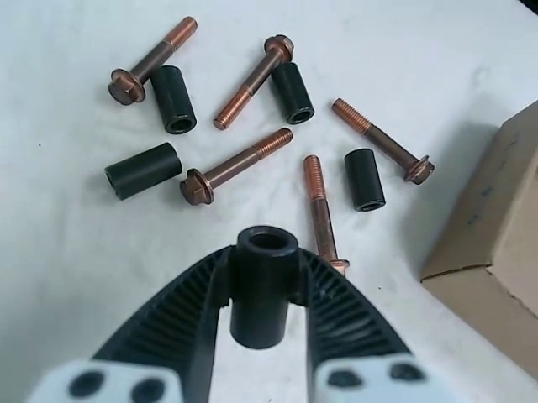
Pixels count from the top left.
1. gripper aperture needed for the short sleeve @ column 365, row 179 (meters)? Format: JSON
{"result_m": 0.018}
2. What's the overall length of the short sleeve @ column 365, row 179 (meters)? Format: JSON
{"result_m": 0.037}
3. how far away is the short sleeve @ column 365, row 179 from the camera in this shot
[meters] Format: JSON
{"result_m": 0.220}
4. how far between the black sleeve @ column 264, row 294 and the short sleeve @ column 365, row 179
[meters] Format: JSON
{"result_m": 0.119}
